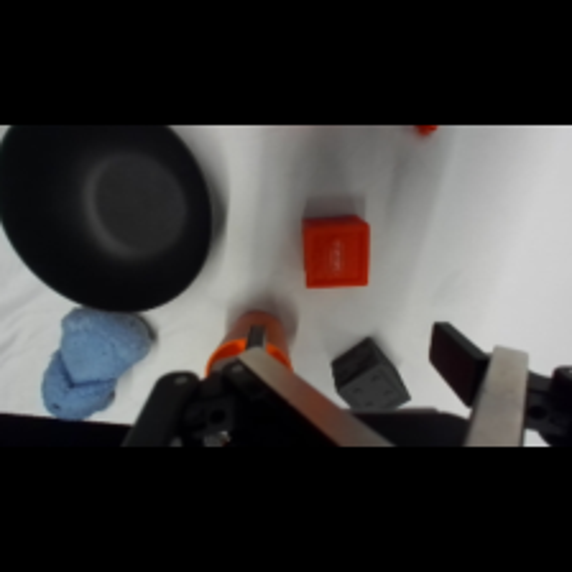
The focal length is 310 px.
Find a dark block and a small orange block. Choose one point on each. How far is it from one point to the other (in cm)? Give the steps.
Dark block: pixel (366, 379), depth ≈ 32.2 cm
Small orange block: pixel (335, 251), depth ≈ 27.7 cm
Offset in the image plane ≈ 13.4 cm
Depth offset = 32.2 - 27.7 = 4.5 cm
Distance = √(offset in the image plane² + depth offset²) = √(13.4² + 4.5²) = 14.1 cm
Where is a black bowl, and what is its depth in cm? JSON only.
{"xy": [111, 218], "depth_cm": 31.2}
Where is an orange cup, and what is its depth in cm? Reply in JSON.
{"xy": [261, 317], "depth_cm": 33.1}
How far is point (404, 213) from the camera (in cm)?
31.0
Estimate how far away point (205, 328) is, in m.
0.353
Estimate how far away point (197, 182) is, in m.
0.277
